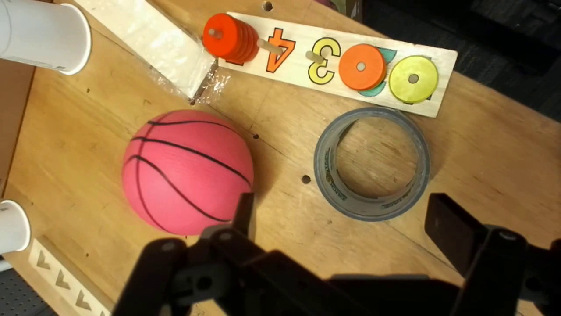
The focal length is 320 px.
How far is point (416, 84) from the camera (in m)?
0.25
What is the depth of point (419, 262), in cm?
29.8
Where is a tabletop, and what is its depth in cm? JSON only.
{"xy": [83, 132], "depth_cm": 44.7}
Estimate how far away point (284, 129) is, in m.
0.33
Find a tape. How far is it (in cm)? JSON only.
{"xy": [328, 168], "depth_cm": 28.9}
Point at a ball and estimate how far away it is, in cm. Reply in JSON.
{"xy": [188, 173], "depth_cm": 25.9}
